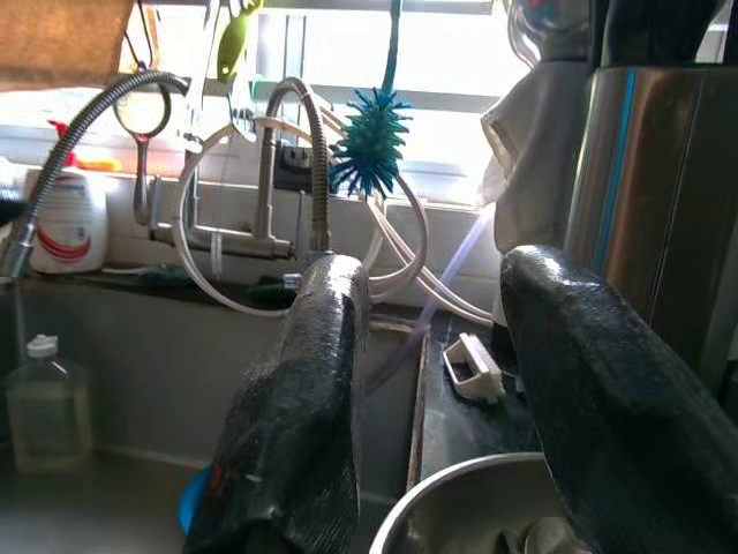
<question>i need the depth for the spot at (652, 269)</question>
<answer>Roughly 27.3 cm from the viewpoint.</answer>
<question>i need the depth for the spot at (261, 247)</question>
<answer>Roughly 52.8 cm from the viewpoint.</answer>
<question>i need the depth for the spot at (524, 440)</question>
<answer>Roughly 27.5 cm from the viewpoint.</answer>
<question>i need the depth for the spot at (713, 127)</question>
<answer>Roughly 25.7 cm from the viewpoint.</answer>
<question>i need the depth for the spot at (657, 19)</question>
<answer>Roughly 28.7 cm from the viewpoint.</answer>
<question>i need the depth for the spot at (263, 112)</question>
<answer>Roughly 51.8 cm from the viewpoint.</answer>
